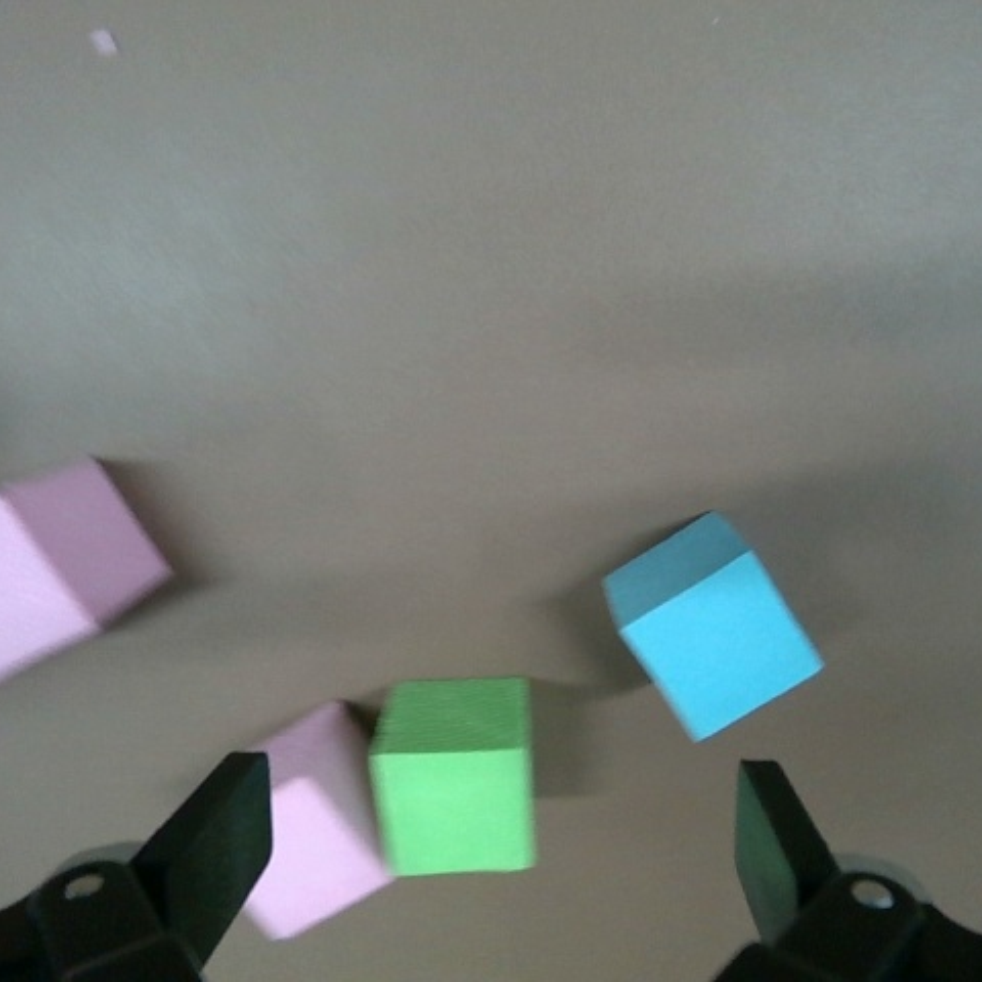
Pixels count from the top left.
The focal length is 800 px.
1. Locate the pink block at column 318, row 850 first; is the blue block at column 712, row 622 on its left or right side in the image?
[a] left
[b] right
[b] right
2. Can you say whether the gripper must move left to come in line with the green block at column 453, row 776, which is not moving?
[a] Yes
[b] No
[a] Yes
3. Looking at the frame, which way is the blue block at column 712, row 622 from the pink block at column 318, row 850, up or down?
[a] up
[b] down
[a] up
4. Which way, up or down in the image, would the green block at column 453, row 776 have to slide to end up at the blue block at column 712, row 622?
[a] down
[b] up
[b] up
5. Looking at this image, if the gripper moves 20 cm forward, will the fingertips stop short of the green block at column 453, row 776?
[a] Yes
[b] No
[b] No
